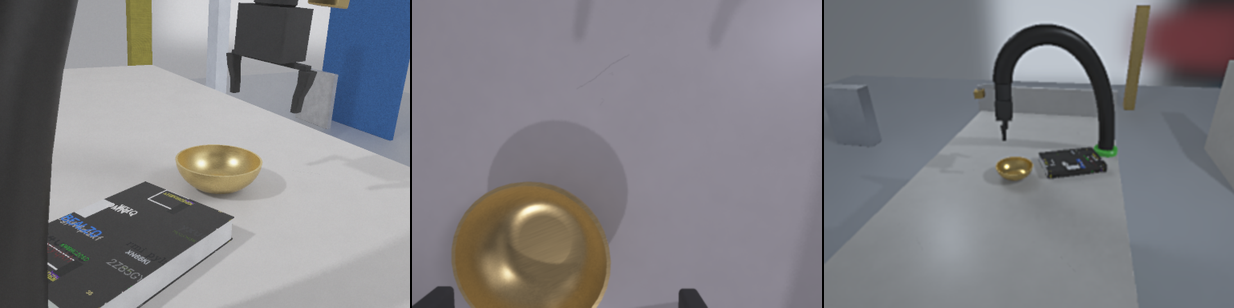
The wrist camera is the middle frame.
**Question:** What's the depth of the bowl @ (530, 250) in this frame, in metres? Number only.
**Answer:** 0.259

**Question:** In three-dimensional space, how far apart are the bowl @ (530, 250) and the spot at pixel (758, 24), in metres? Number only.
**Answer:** 0.274

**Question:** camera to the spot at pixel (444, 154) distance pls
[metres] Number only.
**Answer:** 0.258

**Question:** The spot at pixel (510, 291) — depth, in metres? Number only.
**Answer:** 0.250

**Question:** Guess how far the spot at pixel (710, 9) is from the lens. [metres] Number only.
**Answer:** 0.235

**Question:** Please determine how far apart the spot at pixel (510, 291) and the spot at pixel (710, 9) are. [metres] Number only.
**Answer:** 0.293

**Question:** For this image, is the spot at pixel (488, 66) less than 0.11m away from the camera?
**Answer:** no

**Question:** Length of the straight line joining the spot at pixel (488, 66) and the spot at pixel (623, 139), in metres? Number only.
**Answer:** 0.134

